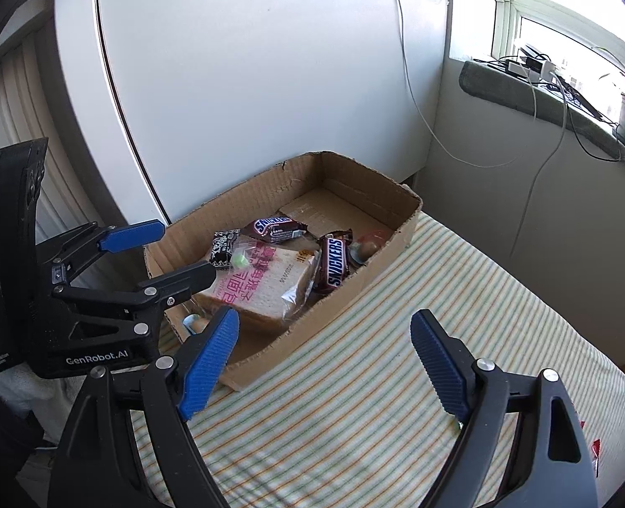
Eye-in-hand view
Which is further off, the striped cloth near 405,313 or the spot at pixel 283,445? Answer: the striped cloth near 405,313
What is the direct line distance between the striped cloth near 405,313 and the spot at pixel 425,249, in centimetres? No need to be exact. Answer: 9 cm or so.
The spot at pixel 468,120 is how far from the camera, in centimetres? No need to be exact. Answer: Close to 45 cm.
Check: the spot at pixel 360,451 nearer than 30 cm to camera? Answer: Yes
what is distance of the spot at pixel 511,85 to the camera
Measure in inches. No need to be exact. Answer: I'd estimate 12 in.
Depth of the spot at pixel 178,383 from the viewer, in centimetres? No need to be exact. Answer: 7 cm from the camera.
